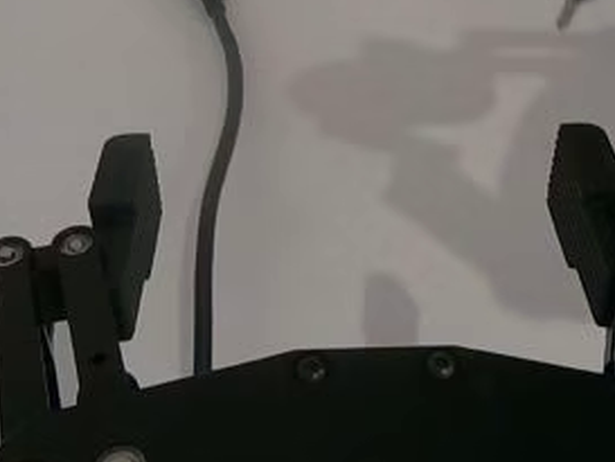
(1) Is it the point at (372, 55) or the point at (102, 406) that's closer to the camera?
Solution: point at (102, 406)
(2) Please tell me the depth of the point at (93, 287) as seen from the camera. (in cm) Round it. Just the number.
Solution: 15
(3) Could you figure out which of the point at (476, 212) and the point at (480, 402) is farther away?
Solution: point at (476, 212)
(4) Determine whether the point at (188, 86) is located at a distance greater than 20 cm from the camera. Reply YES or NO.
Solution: YES
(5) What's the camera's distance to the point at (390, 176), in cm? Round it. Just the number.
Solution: 28
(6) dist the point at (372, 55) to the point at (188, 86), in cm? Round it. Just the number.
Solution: 7
